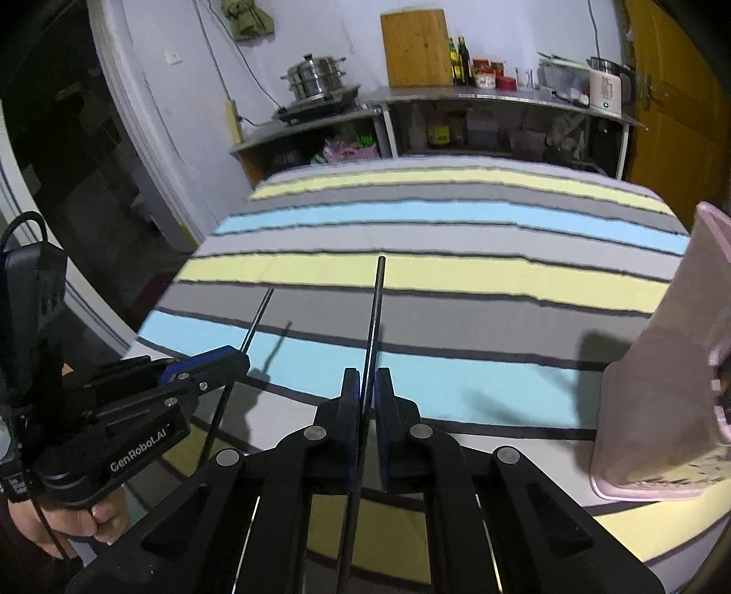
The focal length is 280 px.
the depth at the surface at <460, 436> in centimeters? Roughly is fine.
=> 15 cm.
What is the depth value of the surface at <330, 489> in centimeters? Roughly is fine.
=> 7 cm.
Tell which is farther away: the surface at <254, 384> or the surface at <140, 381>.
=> The surface at <254, 384>.
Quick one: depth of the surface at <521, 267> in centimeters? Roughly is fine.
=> 22 cm.
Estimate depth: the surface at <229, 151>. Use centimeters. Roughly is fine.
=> 106 cm.
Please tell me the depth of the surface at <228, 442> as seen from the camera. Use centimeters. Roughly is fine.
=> 18 cm.
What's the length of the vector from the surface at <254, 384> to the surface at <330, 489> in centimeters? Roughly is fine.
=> 16 cm.
